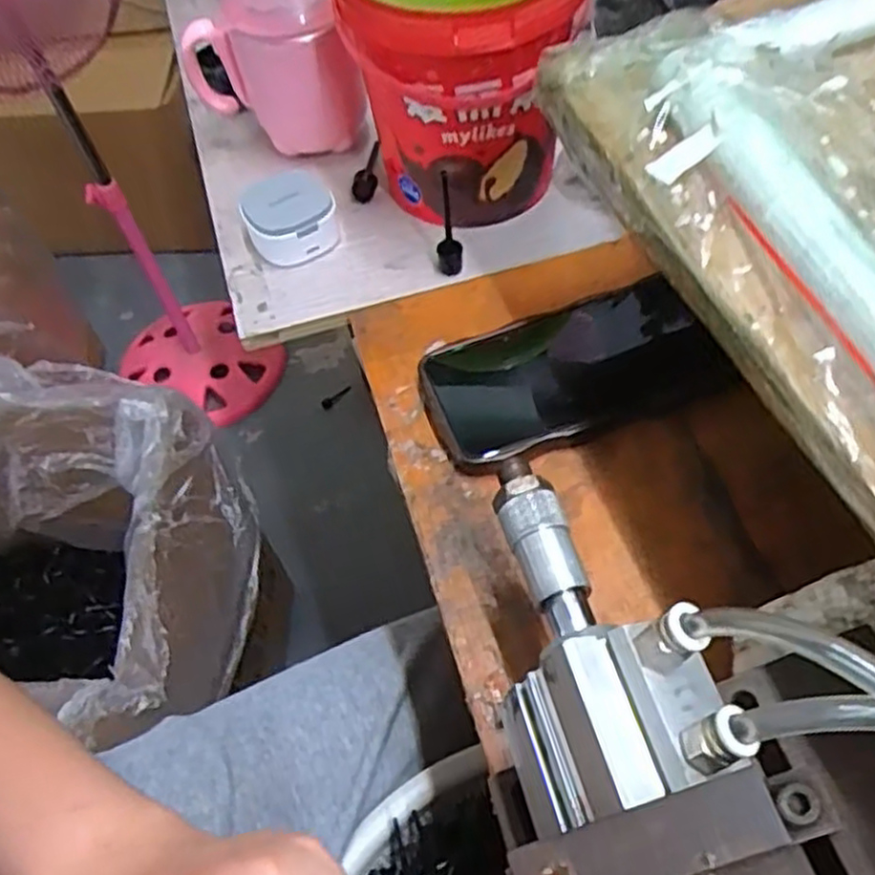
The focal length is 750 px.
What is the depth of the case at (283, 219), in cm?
45.9
